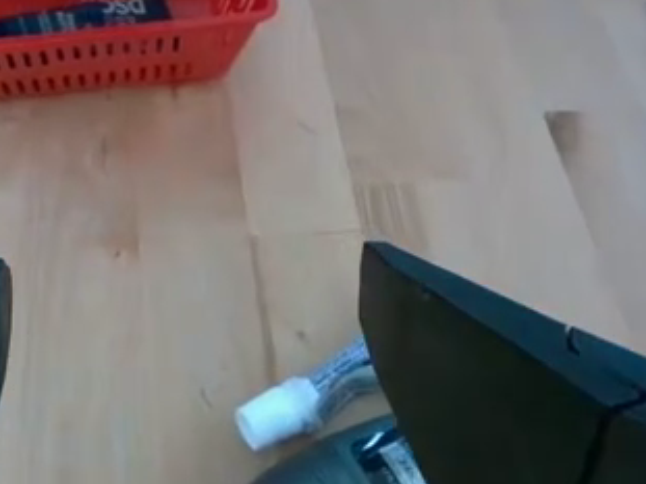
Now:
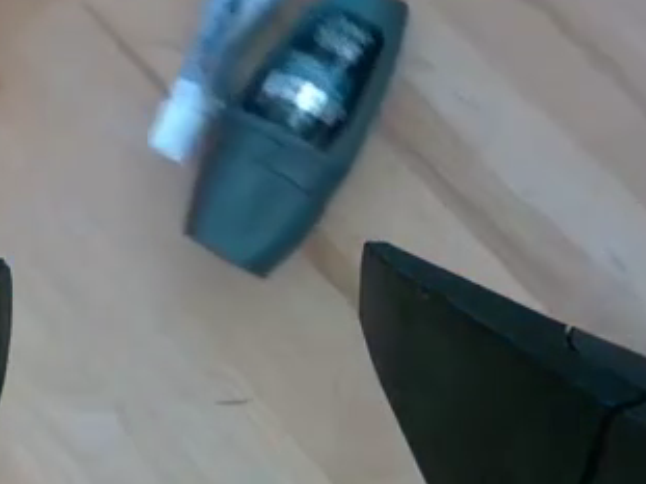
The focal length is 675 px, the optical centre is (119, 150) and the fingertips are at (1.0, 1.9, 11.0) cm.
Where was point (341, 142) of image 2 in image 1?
out of view
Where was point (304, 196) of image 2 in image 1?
out of view
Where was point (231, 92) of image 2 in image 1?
[331, 424]
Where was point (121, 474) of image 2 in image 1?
out of view
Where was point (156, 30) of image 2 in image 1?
[298, 315]
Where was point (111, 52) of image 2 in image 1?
[247, 301]
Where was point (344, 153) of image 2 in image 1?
out of view
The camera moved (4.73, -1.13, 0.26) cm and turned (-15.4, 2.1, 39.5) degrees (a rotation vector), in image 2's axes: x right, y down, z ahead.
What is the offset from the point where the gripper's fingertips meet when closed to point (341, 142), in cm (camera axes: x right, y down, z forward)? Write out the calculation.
Match in image 1: out of view, so can't triangulate
Estimated depth ≈ 21.4 cm
Right of the camera = (x - centre x) × depth / focal length = (341 - 119) × 21.4 / 675 = 7.0 cm
Down from the camera = (y - centre y) × depth / focal length = (142 - 150) × 21.4 / 675 = -0.3 cm
Offset = (right, down, depth) - fingertips = (7.0, -0.3, 21.4) - (1.0, 1.9, 11.0) = (6.0, -2.2, 10.4) cm
Between the fingers? no
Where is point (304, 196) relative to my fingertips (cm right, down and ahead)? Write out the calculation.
Match in image 1: out of view, so can't triangulate
Estimated depth ≈ 21.2 cm
Right of the camera = (x - centre x) × depth / focal length = (304 - 119) × 21.2 / 675 = 5.8 cm
Down from the camera = (y - centre y) × depth / focal length = (196 - 150) × 21.2 / 675 = 1.4 cm
Offset = (right, down, depth) - fingertips = (5.8, 1.4, 21.2) - (1.0, 1.9, 11.0) = (4.8, -0.5, 10.2) cm
Between the fingers? no
